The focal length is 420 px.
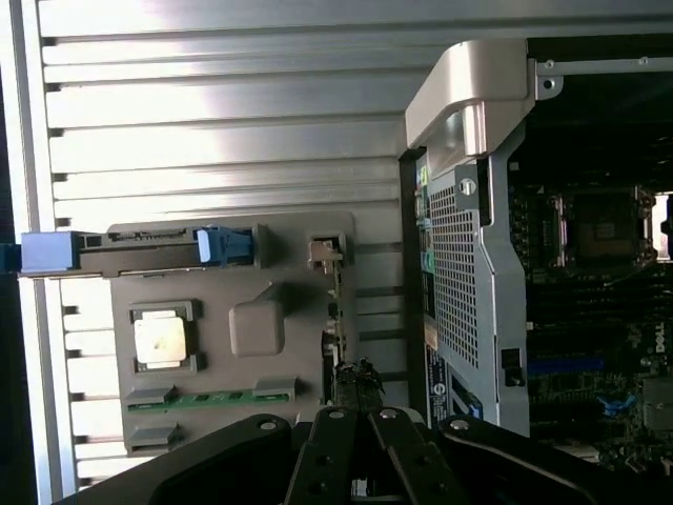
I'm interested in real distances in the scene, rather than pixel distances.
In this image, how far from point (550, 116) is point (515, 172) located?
0.05m

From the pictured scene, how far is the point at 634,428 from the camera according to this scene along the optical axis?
0.37 meters

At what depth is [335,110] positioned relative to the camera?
37.3cm

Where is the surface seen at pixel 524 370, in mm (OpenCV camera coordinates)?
(98, 59, 214)

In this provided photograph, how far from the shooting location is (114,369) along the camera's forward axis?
0.38m

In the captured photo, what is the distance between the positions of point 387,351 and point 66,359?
0.29 metres

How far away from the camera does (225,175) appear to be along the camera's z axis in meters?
0.37

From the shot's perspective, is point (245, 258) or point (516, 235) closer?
point (245, 258)

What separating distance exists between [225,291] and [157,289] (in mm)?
60

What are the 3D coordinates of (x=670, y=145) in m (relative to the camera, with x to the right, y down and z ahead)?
(0.291, -0.097, 0.356)

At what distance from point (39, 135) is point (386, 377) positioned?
384mm

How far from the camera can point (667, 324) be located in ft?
1.21

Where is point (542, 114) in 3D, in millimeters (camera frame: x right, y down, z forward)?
(163, -113, 324)

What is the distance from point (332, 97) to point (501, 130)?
0.20 m

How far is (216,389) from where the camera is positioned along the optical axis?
1.218 ft

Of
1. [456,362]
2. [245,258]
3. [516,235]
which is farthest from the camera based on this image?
[516,235]

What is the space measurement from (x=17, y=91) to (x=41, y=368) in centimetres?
25.2

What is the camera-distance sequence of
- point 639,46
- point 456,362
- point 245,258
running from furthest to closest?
point 245,258 → point 456,362 → point 639,46

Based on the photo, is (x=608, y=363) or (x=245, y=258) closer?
(x=245, y=258)

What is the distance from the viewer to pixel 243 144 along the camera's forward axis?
0.37 meters

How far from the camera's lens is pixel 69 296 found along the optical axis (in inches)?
14.69

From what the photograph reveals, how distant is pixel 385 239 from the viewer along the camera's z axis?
0.38 metres

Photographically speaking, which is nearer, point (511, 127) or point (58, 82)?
point (511, 127)
